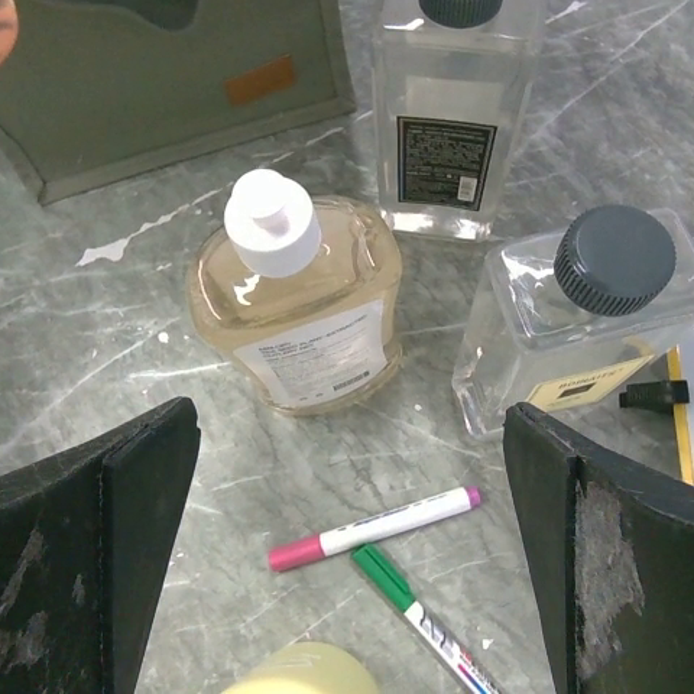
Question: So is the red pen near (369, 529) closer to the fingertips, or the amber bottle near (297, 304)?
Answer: amber bottle

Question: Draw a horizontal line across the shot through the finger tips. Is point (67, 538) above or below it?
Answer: below

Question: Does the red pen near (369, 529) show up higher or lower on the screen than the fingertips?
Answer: lower

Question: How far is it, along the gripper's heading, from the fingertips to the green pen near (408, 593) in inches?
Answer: 0.3

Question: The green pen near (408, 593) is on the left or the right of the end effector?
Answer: right

